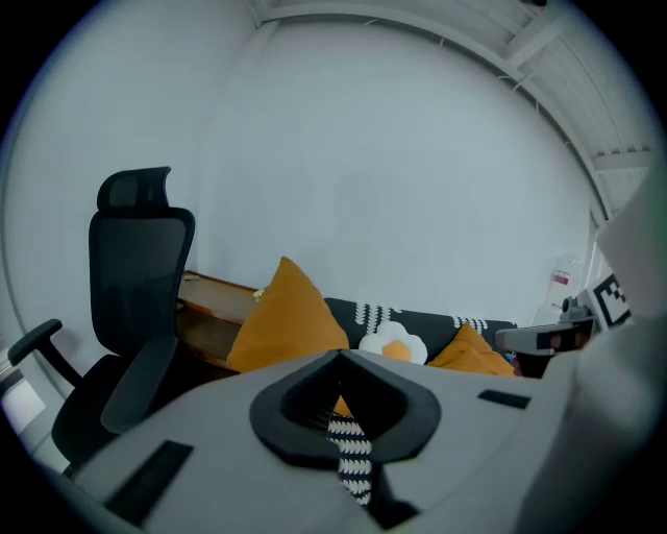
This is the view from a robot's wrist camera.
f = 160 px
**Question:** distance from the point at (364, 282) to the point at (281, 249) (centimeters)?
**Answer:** About 43.7 cm.

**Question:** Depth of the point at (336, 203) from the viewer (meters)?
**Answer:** That's 0.698 m.

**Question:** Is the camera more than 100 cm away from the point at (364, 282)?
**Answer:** no

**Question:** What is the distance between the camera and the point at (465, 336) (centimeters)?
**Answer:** The depth is 66.7 cm.

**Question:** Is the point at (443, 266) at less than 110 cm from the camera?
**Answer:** yes

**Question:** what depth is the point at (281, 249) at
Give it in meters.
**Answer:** Looks like 0.751 m.

